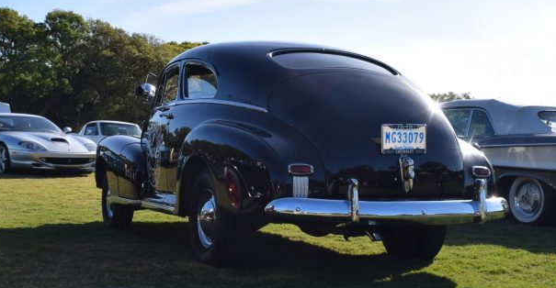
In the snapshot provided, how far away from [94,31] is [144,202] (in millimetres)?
49427

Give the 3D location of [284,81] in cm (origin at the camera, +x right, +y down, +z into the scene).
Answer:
(5, -47, 506)

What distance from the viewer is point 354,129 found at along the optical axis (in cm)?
470

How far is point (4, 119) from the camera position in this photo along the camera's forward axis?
1558cm

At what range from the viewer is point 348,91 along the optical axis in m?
4.98

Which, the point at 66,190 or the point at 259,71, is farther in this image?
the point at 66,190

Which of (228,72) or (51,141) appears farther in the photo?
(51,141)

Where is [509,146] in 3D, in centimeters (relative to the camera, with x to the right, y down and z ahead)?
(290, 3, 844)

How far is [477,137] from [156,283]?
18.6ft

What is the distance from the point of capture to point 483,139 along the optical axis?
28.9ft

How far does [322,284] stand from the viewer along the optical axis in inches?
183

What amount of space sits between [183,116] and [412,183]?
2.16 m

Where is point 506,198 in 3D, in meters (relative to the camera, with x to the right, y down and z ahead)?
(2.90, 0.69, 8.56)

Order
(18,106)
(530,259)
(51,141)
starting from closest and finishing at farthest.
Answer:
(530,259) → (51,141) → (18,106)

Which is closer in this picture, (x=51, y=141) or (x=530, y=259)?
(x=530, y=259)

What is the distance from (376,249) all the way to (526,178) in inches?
116

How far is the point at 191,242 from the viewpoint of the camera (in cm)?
538

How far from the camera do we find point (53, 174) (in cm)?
1510

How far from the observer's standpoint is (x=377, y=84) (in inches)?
203

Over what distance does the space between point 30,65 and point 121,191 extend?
46737 millimetres

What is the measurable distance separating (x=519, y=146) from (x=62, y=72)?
4705 cm

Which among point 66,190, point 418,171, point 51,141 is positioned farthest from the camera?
point 51,141

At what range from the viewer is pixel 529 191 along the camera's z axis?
8.33m
